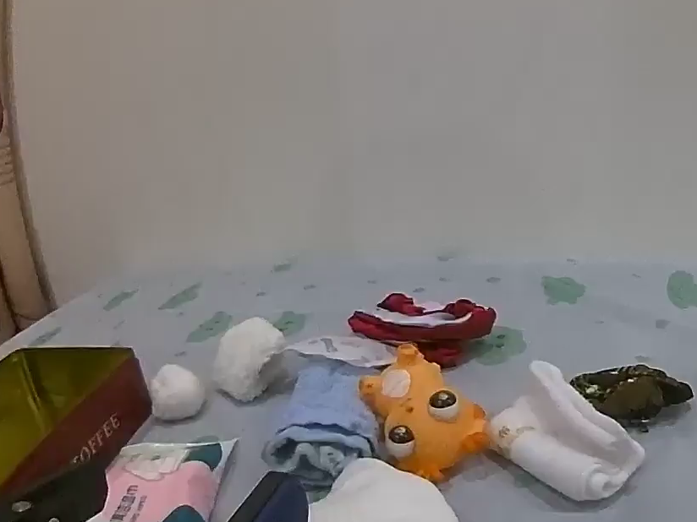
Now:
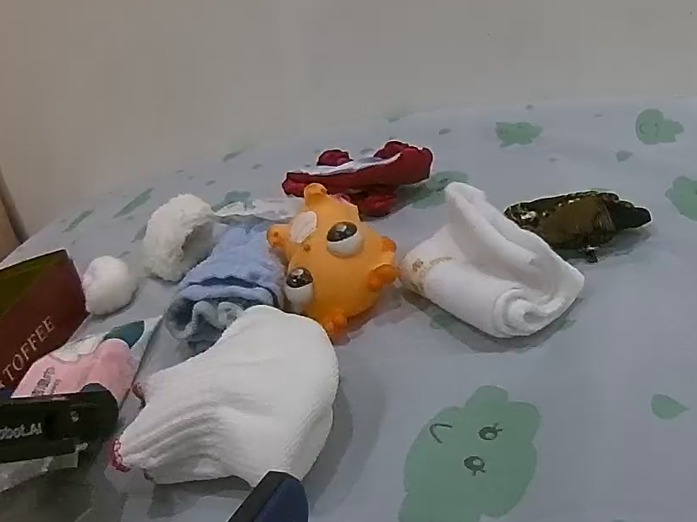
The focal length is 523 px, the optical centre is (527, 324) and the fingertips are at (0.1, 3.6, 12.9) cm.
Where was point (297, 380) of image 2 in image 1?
out of view
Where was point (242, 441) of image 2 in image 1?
out of view
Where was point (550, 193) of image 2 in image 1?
[605, 365]
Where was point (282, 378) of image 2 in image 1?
out of view
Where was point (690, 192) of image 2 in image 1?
out of view
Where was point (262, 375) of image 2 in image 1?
out of view
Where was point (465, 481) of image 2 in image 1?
out of view
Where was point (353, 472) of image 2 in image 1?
out of view
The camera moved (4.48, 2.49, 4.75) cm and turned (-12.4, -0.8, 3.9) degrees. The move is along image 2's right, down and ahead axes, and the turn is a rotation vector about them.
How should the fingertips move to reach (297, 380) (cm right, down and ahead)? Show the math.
In image 1: out of view, so can't triangulate
Depth ≈ 15.9 cm
Right of the camera ≈ -7.5 cm
Down from the camera ≈ 1.8 cm
From the fingertips = (right, down, depth) − fingertips = (-7.5, 1.8, 15.9) − (0.1, 3.6, 12.9) = (-7.6, -1.8, 3.0) cm
Between the fingers? no
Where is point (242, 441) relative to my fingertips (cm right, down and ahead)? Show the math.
In image 1: out of view, so can't triangulate
Depth ≈ 14.3 cm
Right of the camera ≈ -8.9 cm
Down from the camera ≈ 3.7 cm
From the fingertips = (right, down, depth) − fingertips = (-8.9, 3.7, 14.3) − (0.1, 3.6, 12.9) = (-9.0, 0.1, 1.4) cm
Between the fingers? no
